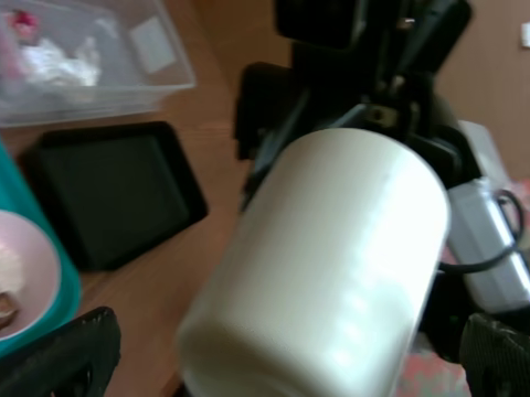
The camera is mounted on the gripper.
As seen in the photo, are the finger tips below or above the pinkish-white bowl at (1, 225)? Below.
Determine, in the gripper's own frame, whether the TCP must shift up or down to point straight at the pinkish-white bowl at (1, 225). down
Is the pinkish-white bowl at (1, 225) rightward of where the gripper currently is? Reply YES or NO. NO.
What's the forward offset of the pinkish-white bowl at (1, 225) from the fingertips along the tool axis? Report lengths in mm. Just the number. 235
